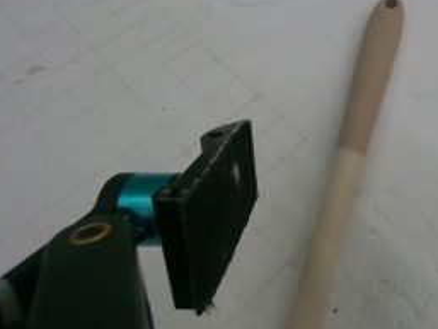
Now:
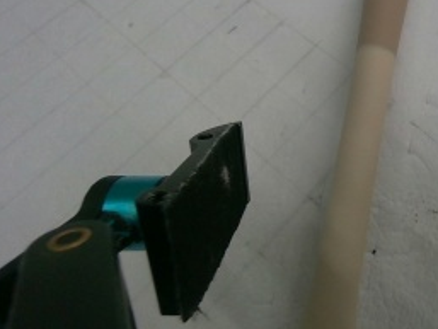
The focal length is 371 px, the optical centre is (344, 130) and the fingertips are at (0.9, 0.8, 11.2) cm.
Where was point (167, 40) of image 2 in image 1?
[190, 125]
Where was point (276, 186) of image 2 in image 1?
[264, 252]
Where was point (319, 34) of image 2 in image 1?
[309, 130]
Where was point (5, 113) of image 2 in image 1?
[58, 175]
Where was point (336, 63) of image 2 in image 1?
[320, 155]
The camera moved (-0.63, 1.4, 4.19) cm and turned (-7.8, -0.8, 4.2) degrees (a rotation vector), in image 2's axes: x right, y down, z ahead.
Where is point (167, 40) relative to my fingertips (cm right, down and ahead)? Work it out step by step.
Match in image 1: (190, 125)
Lens distortion: small
Corrected for the turn = (190, 125) rotated by (7.8, 0.8, -4.2) degrees = (193, 86)
Parallax in y = 86 - 40 = 46 px
Pixels from centre = 86 - 130 = -44 px
Depth = (focal length * move down - pixels from centre * move ahead) / parallax = (371 * 1.4 - (-44) * 4.19) / 46 = (519.4 - (-184.36)) / 46 = 703.76 / 46 = 15.3 cm
Right of the camera = (x - centre x) * depth / focal length = (167 - 344) * 15.3 / 371 = -7.3 cm
Down from the camera = (y - centre y) * depth / focal length = (40 - 130) * 15.3 / 371 = -3.7 cm
Offset = (right, down, depth) - fingertips = (-7.3, -3.7, 15.3) - (0.9, 0.8, 11.2) = (-8.2, -4.5, 4.1) cm
Between the fingers? no
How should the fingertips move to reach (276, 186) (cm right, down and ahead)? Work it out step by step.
Match in image 1: (264, 252)
Lens distortion: small
Corrected for the turn = (264, 252) rotated by (7.8, 0.8, -4.2) degrees = (279, 203)
Parallax in y = 203 - 186 = 17 px
Pixels from centre = 203 - 130 = 73 px
Depth = (focal length * move down - pixels from centre * move ahead) / parallax = (371 * 1.4 - 73 * 4.19) / 17 = (519.4 - 305.87) / 17 = 213.53 / 17 = 12.6 cm
Right of the camera = (x - centre x) * depth / focal length = (276 - 344) * 12.6 / 371 = -2.3 cm
Down from the camera = (y - centre y) * depth / focal length = (186 - 130) * 12.6 / 371 = 1.9 cm
Offset = (right, down, depth) - fingertips = (-2.3, 1.9, 12.6) - (0.9, 0.8, 11.2) = (-3.2, 1.1, 1.4) cm
Between the fingers? maybe
